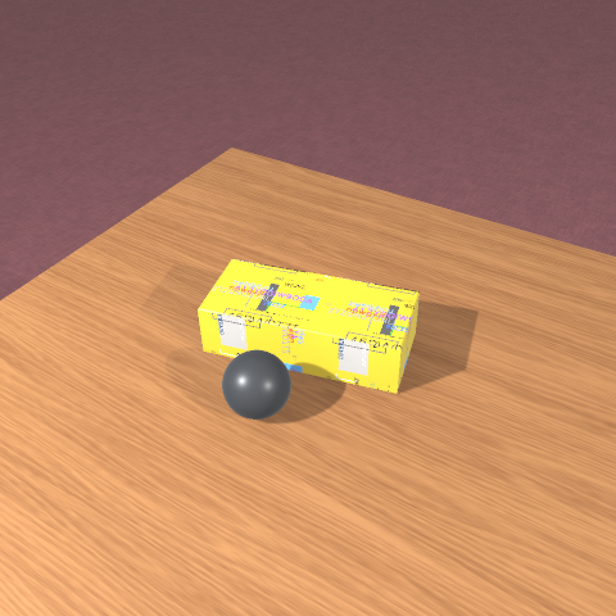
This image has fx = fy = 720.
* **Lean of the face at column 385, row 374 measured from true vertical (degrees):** 0 degrees
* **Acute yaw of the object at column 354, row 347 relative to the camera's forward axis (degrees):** 72 degrees
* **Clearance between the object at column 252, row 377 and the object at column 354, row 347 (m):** 0.016 metres
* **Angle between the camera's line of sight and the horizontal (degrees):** 39 degrees
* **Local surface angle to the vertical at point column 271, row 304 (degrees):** 90 degrees
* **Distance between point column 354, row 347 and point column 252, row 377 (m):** 0.065 metres
